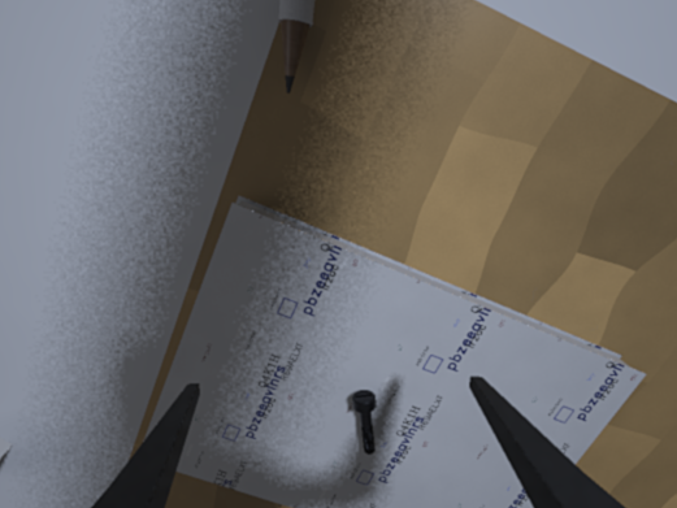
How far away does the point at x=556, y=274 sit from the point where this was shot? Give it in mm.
220mm.
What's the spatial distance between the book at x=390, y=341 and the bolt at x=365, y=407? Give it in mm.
33mm.
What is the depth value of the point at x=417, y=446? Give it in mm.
224mm.
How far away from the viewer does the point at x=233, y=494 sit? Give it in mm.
249mm.
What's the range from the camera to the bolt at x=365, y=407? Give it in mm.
201mm.
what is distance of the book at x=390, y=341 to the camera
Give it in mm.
204mm.
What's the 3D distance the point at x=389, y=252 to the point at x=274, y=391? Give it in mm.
89mm.
